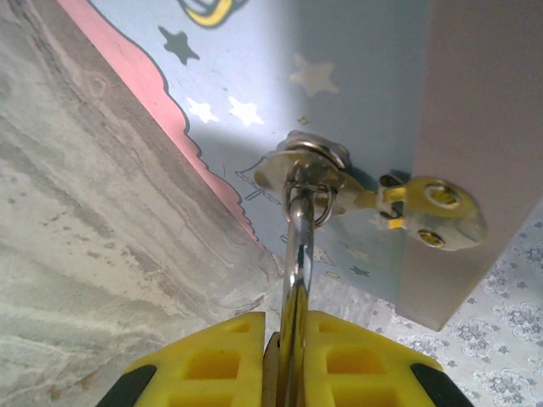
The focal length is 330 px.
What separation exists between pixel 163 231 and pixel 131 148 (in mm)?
28

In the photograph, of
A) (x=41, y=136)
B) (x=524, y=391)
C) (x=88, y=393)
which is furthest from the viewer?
(x=524, y=391)

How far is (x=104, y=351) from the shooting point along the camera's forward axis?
0.301 ft

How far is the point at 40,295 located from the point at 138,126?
0.140 ft

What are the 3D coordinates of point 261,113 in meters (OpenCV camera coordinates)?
(-0.002, -0.018, 0.067)

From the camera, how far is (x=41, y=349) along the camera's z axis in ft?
0.24

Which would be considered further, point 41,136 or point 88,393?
point 88,393

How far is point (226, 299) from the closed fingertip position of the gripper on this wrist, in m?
0.06

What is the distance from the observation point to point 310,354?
0.07 meters

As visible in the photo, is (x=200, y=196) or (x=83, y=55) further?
(x=200, y=196)

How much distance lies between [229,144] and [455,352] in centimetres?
61.7

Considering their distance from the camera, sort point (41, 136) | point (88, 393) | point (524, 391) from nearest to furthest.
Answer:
point (41, 136), point (88, 393), point (524, 391)

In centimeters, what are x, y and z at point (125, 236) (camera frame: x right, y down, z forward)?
(-3.7, 0.8, 8.5)

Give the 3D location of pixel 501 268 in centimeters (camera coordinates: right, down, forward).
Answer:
(39.8, 11.1, 56.5)

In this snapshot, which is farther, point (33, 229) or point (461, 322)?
point (461, 322)

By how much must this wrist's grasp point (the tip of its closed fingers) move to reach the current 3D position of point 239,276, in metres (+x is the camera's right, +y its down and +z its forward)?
(-0.015, -0.002, 0.055)

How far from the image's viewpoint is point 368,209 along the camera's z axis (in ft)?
0.25

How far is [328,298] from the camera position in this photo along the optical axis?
0.901 feet

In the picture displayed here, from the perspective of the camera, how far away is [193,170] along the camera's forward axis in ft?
0.33

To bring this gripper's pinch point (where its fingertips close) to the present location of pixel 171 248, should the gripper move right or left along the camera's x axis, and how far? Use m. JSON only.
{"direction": "left", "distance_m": 0.032}

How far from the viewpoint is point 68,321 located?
78 mm

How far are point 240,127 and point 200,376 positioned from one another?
5.3 cm

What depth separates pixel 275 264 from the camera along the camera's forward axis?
7.06 inches

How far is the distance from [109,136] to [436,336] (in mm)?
632

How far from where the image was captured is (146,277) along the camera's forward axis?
0.10 meters

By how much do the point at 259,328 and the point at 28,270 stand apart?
5.0cm

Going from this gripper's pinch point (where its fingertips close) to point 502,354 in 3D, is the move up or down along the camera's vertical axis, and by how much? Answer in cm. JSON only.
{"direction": "down", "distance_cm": 20.3}
